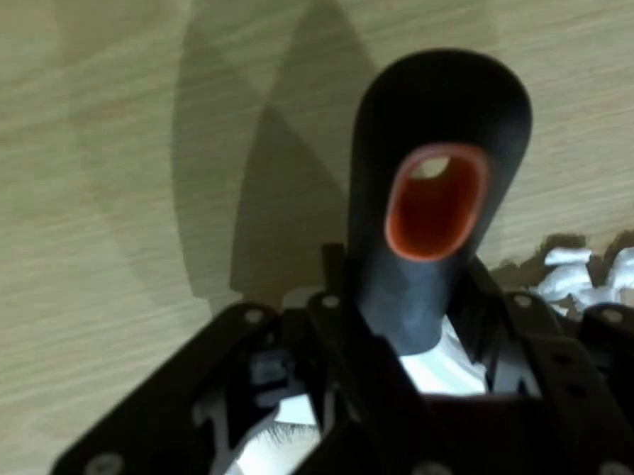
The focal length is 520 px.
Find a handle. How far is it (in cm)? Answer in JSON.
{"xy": [445, 108], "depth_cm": 9.9}
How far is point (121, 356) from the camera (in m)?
0.315
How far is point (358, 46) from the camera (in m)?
0.251
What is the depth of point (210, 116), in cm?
26.2
